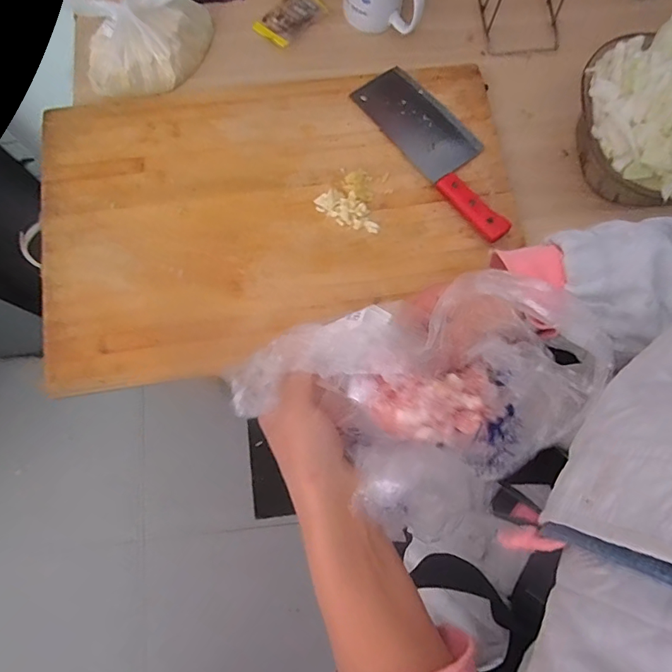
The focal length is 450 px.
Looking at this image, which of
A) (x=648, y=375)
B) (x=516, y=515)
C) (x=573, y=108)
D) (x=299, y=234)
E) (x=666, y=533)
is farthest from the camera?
(x=573, y=108)

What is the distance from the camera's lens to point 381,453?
25.8cm

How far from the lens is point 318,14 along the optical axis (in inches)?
23.64

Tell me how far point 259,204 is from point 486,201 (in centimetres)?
27.2

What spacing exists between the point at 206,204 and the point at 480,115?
359mm

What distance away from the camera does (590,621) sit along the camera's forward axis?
0.186m

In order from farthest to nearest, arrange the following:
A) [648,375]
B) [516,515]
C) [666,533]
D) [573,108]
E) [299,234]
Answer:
[573,108] > [299,234] > [516,515] > [648,375] > [666,533]

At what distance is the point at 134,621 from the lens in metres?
1.125

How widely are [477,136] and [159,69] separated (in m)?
0.405

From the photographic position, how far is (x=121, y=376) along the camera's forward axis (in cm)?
48.2

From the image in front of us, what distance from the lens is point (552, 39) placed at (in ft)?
1.978

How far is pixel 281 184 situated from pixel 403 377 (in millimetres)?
373

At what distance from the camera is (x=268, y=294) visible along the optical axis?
509 mm

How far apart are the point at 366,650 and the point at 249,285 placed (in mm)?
376

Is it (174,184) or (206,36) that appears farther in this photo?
(206,36)

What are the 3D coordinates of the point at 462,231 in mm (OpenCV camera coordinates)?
(151, -125, 532)

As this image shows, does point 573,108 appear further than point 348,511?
Yes

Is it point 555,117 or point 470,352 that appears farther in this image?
point 555,117

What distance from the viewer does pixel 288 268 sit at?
517 millimetres

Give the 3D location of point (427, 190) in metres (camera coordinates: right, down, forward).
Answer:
(0.110, -0.175, 0.537)

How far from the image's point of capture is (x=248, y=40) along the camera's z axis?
2.038 feet

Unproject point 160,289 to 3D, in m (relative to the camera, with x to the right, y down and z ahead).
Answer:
(-0.198, -0.052, 0.503)

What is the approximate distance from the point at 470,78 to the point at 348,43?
0.576 ft
